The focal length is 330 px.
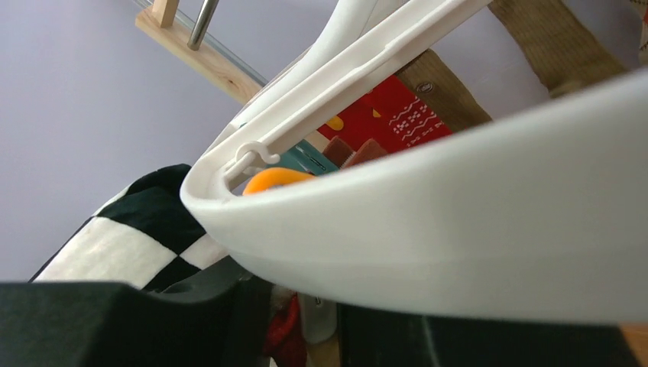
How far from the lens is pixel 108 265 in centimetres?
39.7

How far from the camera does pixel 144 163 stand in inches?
22.66

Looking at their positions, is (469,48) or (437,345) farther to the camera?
(469,48)

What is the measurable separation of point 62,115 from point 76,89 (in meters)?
0.05

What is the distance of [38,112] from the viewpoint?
0.52 m

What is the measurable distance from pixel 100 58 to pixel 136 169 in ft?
0.69

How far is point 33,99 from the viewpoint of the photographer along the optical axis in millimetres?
522

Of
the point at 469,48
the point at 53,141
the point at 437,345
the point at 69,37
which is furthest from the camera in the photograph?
the point at 69,37

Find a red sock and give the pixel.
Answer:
(397, 115)

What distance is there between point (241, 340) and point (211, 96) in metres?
0.65

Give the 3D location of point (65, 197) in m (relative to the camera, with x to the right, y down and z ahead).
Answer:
(-0.403, 0.025, 0.512)

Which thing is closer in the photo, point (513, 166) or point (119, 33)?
point (513, 166)

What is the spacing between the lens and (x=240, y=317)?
0.225 feet

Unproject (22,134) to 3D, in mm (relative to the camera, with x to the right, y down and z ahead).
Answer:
(-463, -74, 505)

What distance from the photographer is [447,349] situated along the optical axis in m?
0.03

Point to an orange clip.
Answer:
(275, 180)

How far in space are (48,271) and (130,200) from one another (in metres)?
0.12

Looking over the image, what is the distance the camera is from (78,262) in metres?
0.40

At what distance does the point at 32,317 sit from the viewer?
0.103 ft
